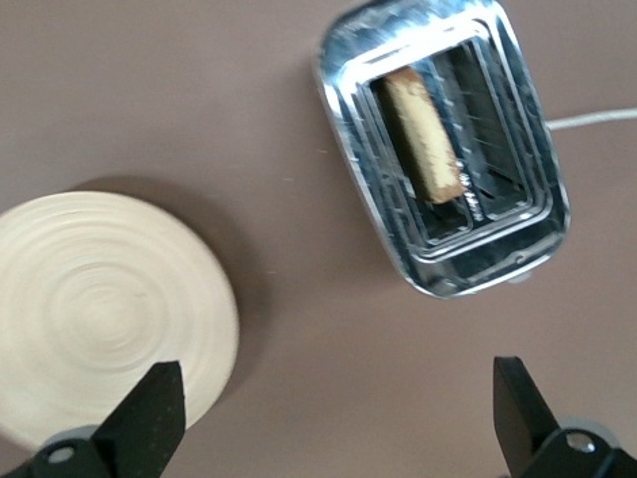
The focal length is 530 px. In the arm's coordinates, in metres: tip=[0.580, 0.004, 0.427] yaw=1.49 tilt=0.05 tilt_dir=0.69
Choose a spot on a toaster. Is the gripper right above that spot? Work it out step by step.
Toaster: at (534, 188)
Spot straight below the gripper: (349, 173)
Offset right in the picture ≈ 0.155 m
Offset up in the picture ≈ 0.008 m, after correcting for the viewing angle (in raw pixels, the point is below the landing spot)
Picture right, in the arm's axes = (cos(yaw), sin(yaw)) = (cos(1.49), sin(1.49)) = (0.081, 0.997)
Picture up, in the arm's axes = (-sin(yaw), cos(yaw)) = (-0.997, 0.081)
Move = offset right × picture right + offset up × picture up = 0.155 × (0.081, 0.997) + 0.008 × (-0.997, 0.081) = (0.005, 0.155) m
New position = tip + move = (0.580, 0.004) + (0.005, 0.155) = (0.585, 0.159) m
Distance to move = √(0.005² + 0.155²) = 0.155 m
Lined up (within 0.02 m)? 0.155 ≥ 0.02, so no
